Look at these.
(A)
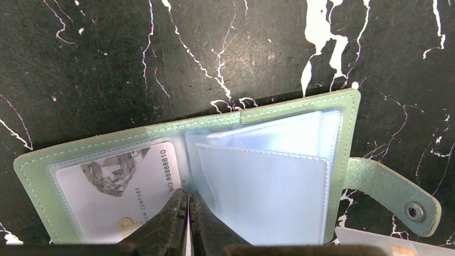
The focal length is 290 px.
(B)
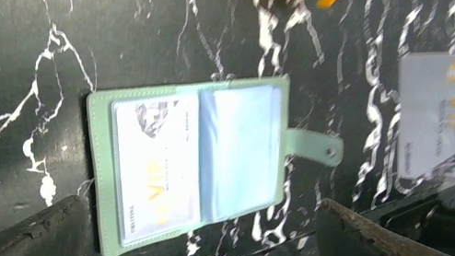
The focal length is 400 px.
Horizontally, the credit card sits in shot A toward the left.
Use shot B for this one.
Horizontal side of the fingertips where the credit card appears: left
